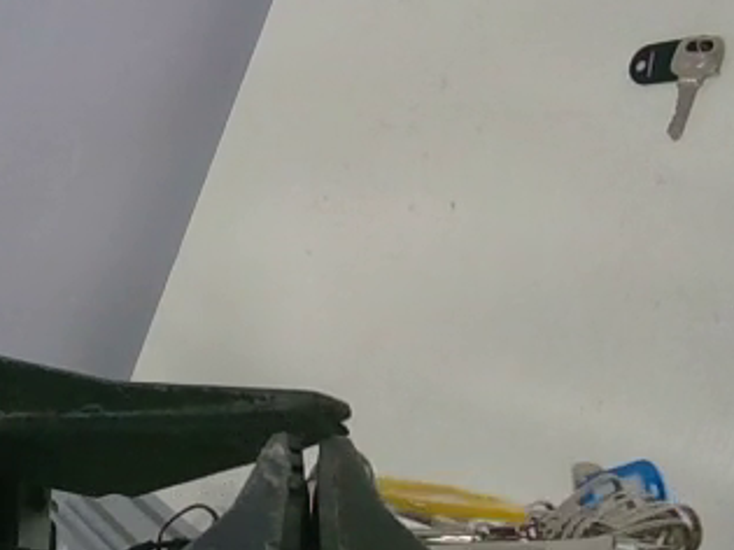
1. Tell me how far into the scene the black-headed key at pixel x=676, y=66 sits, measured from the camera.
476 millimeters
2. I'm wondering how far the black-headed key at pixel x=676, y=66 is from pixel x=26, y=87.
503 millimeters
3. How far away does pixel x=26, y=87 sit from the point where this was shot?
731 millimeters
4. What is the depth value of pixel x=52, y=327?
783 millimeters
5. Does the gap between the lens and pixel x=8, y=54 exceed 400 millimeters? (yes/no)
Yes
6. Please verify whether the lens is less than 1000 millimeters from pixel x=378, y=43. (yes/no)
Yes
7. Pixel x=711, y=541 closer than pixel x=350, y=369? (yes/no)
Yes
